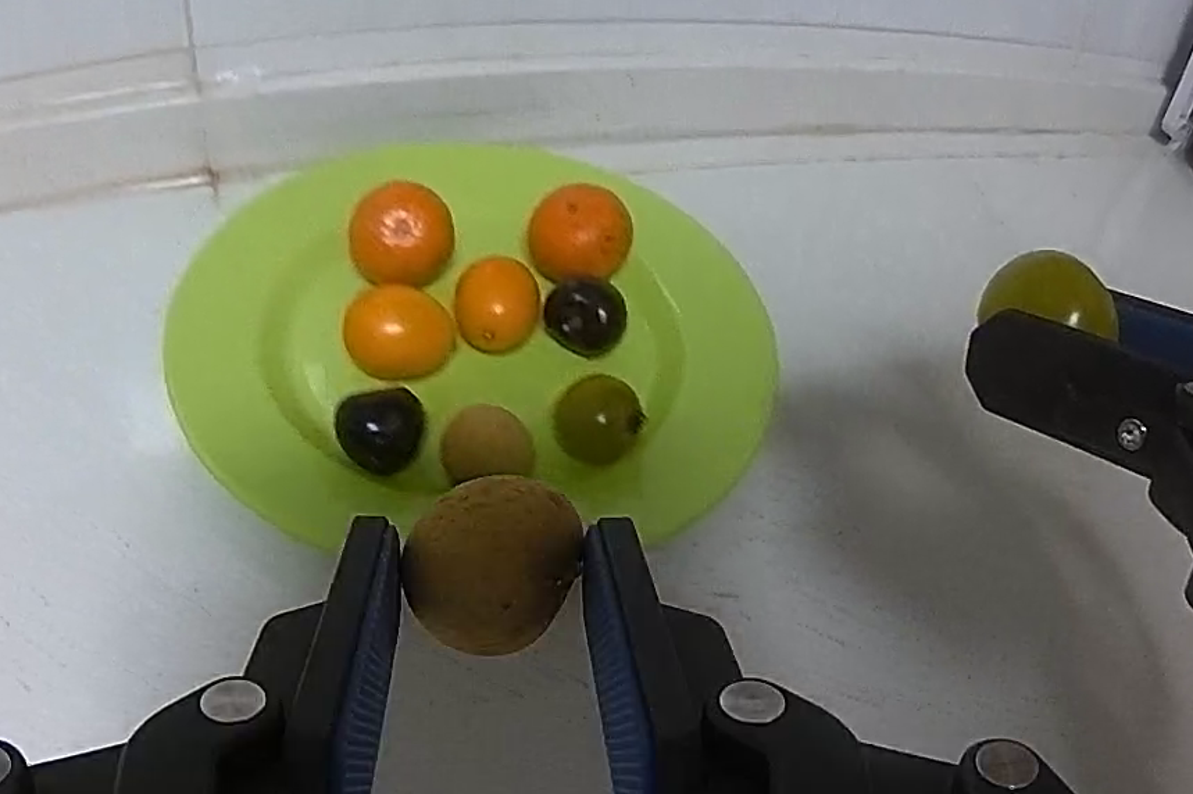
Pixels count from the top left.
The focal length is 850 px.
Scanning this image right to left, as in Arabic, would you reach the green plate near x=257, y=369 before or after the centre? Answer: after
If this photo were printed mirror-reversed across a two-page spread, which page would the green plate near x=257, y=369 be on, left or right? Answer: right
